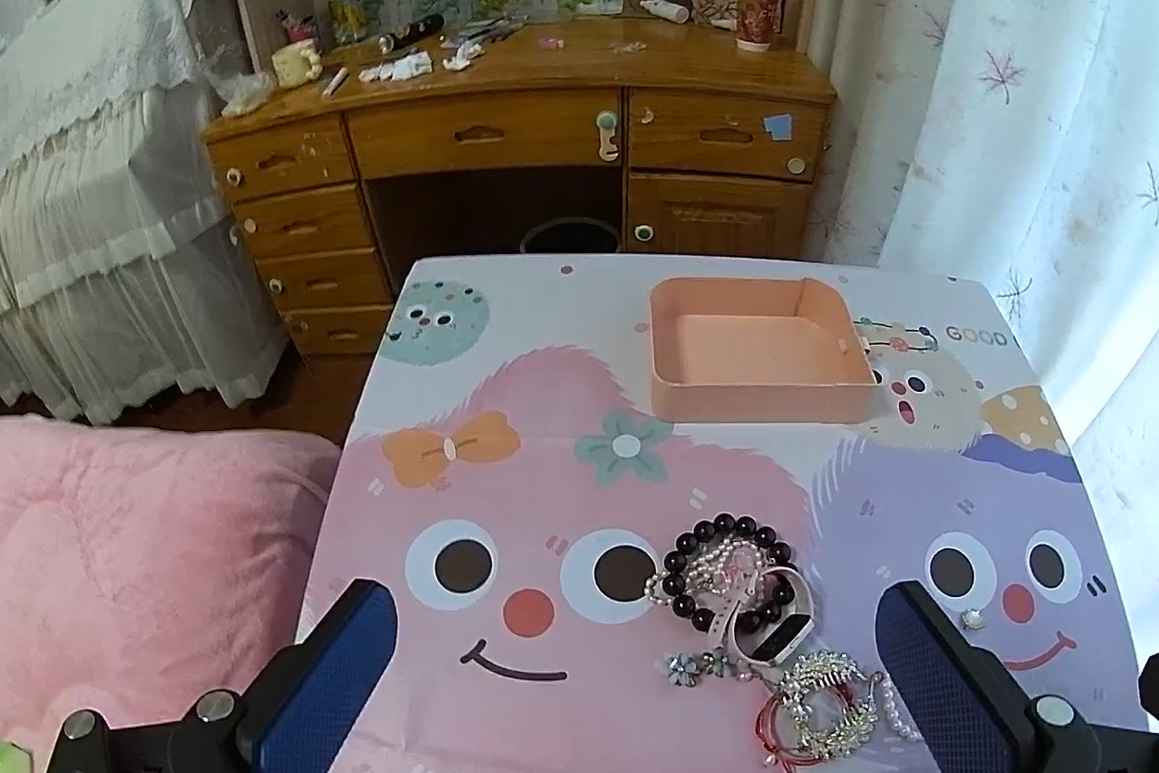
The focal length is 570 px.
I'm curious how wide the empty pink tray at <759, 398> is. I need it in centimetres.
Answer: 18.5 cm
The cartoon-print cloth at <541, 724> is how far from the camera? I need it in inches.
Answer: 12.4 in
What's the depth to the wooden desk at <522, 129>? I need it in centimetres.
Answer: 85.2 cm
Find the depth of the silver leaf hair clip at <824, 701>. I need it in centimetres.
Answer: 32.3 cm
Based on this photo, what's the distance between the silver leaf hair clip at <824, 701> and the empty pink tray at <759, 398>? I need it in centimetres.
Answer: 22.8 cm
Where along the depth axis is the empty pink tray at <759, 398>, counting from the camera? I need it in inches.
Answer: 16.9 in
